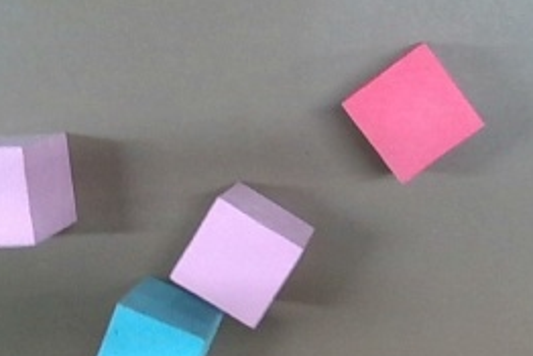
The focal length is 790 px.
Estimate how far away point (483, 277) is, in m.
0.532
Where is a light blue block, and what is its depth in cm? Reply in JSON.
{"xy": [159, 336], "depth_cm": 48.2}
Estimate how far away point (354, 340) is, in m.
0.544
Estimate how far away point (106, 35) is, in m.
0.503
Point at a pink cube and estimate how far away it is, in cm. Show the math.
Pixel: (249, 241)
Edge pixels: (200, 228), (285, 279)
Size in the image = √((285 - 200)² + (279 - 228)²) = 99 px
Physical size ≈ 5.9 cm
Depth = focal length × physical size / size in the image = 790 × 5.9 / 99 = 47.1 cm
